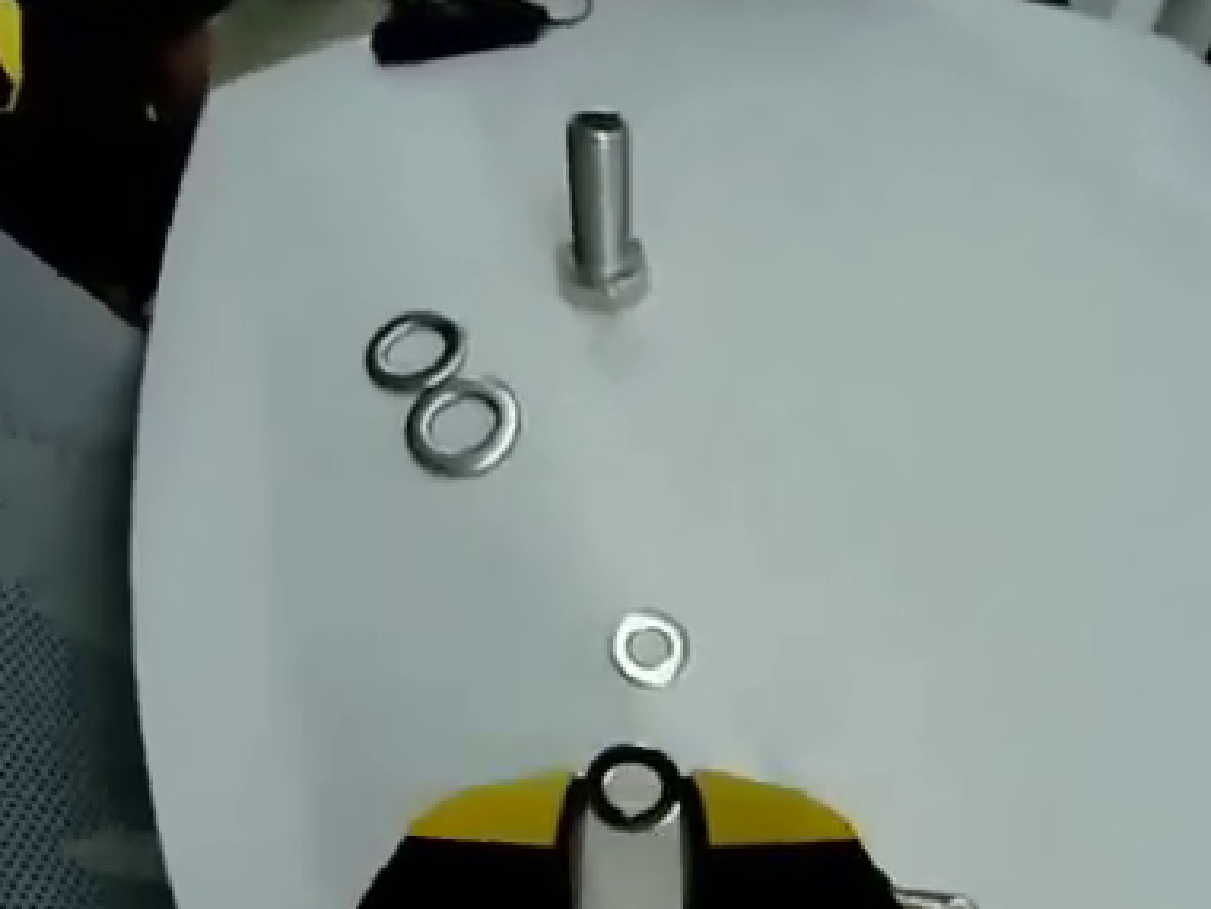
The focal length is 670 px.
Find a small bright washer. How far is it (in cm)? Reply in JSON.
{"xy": [649, 646], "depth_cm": 17.2}
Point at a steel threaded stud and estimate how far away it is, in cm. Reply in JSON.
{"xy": [602, 208], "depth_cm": 20.0}
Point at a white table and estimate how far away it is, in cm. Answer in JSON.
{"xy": [1075, 449], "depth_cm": 20.1}
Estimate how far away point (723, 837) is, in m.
0.085
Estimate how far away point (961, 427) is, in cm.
20.6
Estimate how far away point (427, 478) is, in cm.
20.0
